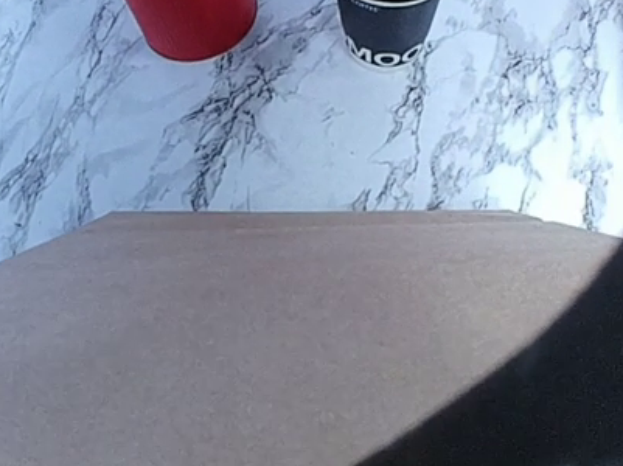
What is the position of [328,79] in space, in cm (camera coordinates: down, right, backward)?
(-12.0, 1.4, -40.2)

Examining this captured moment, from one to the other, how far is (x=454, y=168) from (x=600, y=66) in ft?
0.574

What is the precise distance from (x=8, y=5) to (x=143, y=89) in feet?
0.743

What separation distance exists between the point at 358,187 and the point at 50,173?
25.1cm

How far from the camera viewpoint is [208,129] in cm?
39.7

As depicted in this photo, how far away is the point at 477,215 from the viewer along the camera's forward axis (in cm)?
35.4

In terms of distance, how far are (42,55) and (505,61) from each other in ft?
1.380

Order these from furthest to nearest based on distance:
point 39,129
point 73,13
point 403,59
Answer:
point 73,13, point 39,129, point 403,59

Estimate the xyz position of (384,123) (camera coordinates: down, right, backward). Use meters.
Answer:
(-0.082, 0.056, -0.388)

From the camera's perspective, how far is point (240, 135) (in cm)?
39.3

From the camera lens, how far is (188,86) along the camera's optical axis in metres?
0.410

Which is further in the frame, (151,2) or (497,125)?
(497,125)

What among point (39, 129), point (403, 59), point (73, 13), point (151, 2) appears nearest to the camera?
point (151, 2)

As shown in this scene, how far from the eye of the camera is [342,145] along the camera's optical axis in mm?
386

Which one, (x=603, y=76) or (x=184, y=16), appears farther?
(x=603, y=76)

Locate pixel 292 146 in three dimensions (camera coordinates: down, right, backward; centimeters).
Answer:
(-6.4, -1.4, -38.8)

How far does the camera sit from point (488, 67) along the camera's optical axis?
39.7cm

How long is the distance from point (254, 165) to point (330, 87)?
8.7 cm

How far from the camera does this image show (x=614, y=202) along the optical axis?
359 millimetres

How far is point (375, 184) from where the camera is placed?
37.6 cm

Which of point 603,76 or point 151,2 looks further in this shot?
point 603,76

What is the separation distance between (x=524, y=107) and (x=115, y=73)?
344 mm

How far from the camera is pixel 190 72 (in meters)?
0.414
